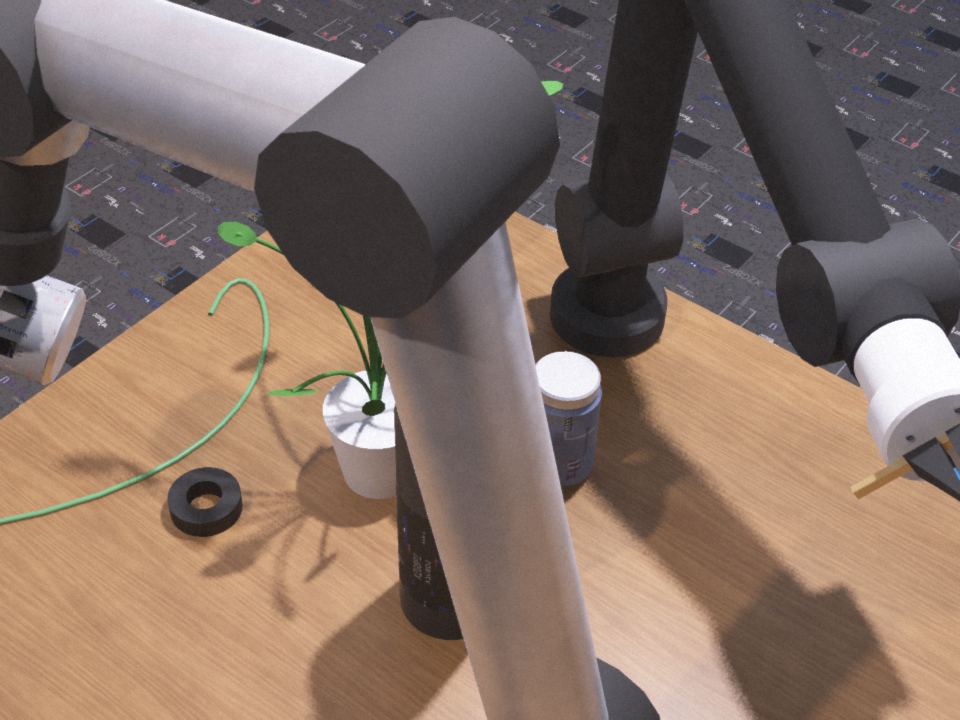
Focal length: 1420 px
**Question:** distance from camera to the jar at (571,411)? [metres] A rough figure will do.
**Answer:** 1.2 m

**Question:** Depth-wise, which is further back, the spot at pixel (694,600) or the spot at pixel (955,424)?
**Answer:** the spot at pixel (694,600)

**Question:** The spot at pixel (667,347) — depth? [metres] A rough figure will do.
**Answer:** 1.4 m

**Question:** Less than 1 m from the camera: is that where the spot at pixel (379,152) is?
**Answer:** yes

**Question:** Quick one: depth of the spot at pixel (679,104)? [metres] A rough figure will do.
**Answer:** 1.2 m

**Question:** dist the jar at (571,411) to the spot at pixel (694,600)? [metres] A rough figure will do.
**Answer:** 0.2 m

